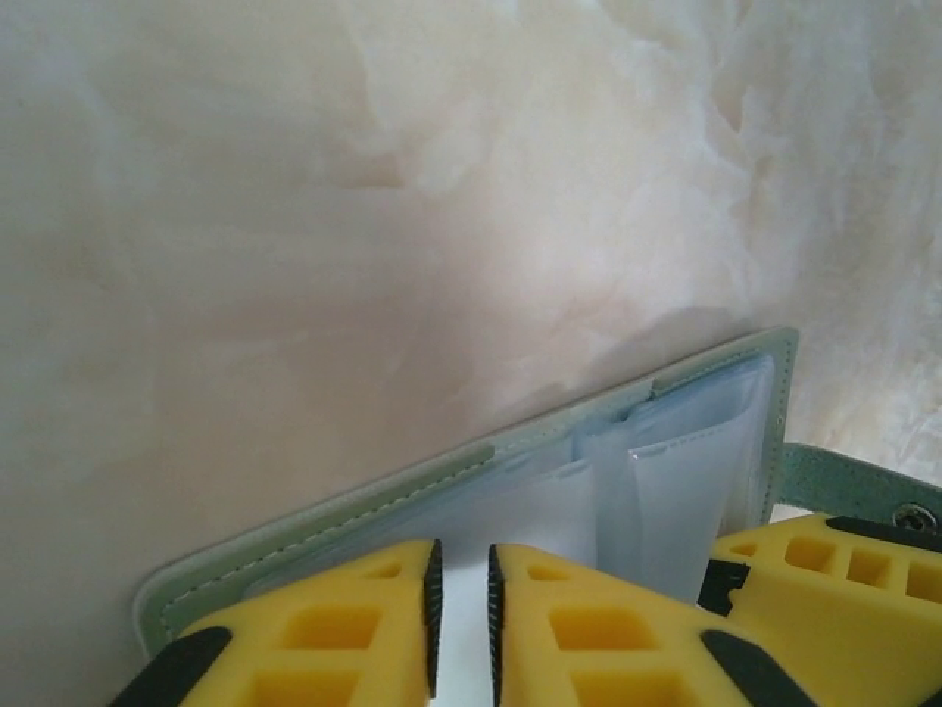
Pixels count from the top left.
Tell me whether the grey-green bifold card holder at (623, 482) sits left of the fingers. Answer in JSON. Answer: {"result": false}
Range to the grey-green bifold card holder at (623, 482)? I need it in cm. Answer in JSON. Answer: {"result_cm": 12.3}
